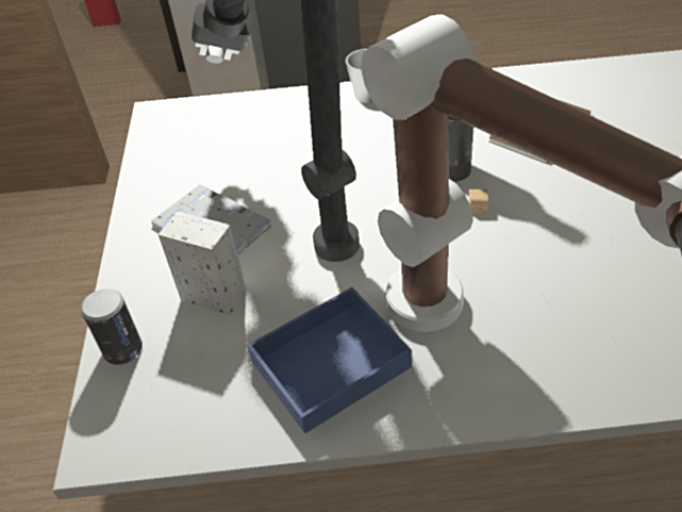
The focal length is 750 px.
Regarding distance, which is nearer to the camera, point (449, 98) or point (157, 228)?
point (449, 98)

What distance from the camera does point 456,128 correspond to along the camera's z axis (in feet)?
4.64

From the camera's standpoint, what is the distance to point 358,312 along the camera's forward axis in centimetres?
128.8

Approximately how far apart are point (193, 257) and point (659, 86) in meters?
1.13

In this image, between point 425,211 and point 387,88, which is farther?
point 425,211

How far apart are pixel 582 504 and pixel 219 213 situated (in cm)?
122.6

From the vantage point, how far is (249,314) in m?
1.31

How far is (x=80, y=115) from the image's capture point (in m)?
2.79

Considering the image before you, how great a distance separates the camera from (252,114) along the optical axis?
1723mm

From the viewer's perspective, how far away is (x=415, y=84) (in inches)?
36.19

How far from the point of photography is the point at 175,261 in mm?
1262

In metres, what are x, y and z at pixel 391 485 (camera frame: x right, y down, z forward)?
(0.134, 0.618, 2.027)

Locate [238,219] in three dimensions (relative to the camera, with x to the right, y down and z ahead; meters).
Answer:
(-0.196, -0.069, 1.457)

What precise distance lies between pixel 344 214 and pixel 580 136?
0.49 m

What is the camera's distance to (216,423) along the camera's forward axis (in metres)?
1.16

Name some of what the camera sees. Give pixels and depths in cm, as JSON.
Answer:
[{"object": "cube", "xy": [479, 201], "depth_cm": 141.6}, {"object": "tray", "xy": [330, 358], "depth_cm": 122.6}, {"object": "box", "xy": [203, 262], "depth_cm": 122.9}, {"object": "can", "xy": [112, 326], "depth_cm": 118.4}]

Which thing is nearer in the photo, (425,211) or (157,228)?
(425,211)

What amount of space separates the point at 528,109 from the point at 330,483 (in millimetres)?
1390
